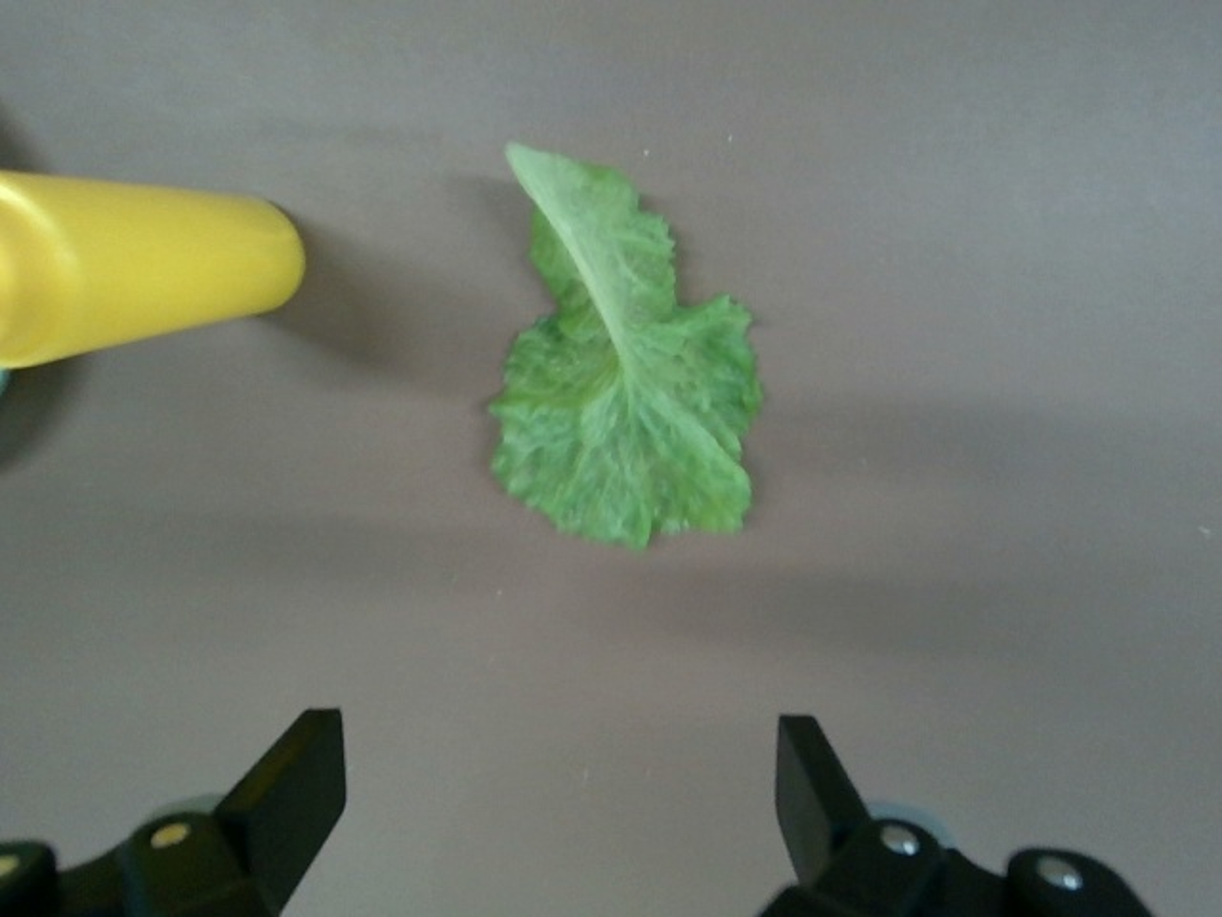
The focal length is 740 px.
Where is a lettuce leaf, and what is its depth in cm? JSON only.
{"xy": [631, 400], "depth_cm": 30.1}
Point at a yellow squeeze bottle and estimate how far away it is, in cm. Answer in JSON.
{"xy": [107, 262], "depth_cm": 19.1}
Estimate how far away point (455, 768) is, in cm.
37.8
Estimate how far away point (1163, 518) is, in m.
0.333
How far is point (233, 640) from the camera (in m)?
0.360
